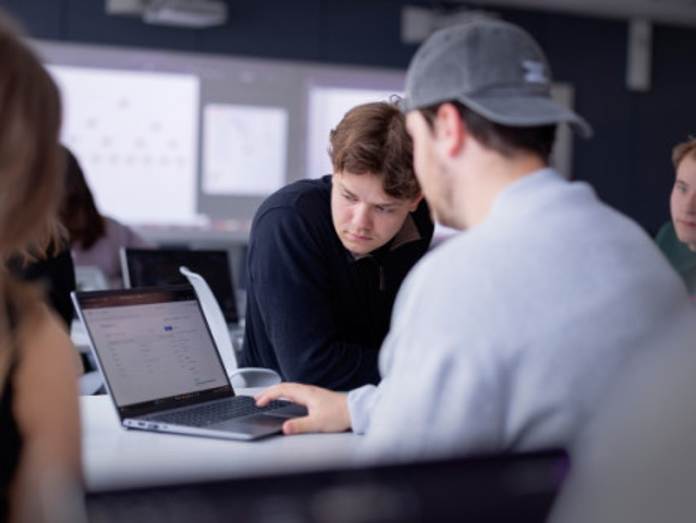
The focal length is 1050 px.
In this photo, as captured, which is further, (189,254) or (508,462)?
(189,254)

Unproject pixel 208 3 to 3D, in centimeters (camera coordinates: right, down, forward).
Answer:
(-104, -192, 788)

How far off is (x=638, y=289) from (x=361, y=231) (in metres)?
1.21

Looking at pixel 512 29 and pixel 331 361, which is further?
pixel 331 361

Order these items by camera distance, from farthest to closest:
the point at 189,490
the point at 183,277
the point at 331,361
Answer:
the point at 183,277, the point at 331,361, the point at 189,490

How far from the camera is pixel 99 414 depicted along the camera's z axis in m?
2.15

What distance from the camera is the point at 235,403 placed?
2.22 m

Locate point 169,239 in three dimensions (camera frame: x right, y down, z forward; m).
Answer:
(-1.39, -0.18, 8.22)

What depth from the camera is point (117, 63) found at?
8.18m

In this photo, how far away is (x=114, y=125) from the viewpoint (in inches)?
325

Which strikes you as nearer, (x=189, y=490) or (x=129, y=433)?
(x=189, y=490)

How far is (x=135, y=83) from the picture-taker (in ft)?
27.2

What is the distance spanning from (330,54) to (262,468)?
27.7 feet

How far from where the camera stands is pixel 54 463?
1.20 m

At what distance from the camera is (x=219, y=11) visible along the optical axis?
7927 millimetres

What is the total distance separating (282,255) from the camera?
2.46 metres

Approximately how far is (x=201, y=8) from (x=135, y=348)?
6.10 metres

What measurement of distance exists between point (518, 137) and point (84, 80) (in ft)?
23.3

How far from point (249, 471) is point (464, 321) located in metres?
0.67

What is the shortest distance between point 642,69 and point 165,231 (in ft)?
16.1

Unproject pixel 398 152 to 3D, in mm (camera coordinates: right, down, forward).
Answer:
(120, -259, 2492)

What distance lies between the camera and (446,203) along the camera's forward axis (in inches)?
63.3

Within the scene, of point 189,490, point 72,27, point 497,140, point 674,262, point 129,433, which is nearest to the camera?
point 189,490
